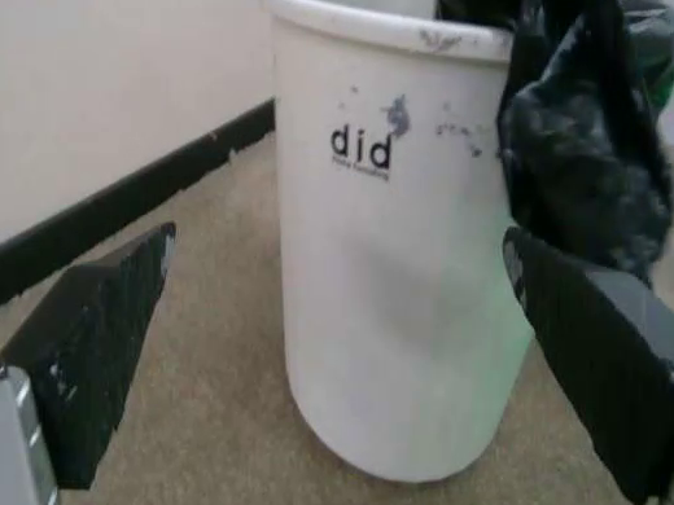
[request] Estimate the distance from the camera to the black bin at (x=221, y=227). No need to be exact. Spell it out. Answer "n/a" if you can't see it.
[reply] n/a
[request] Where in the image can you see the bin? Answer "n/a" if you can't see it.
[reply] (x=390, y=288)
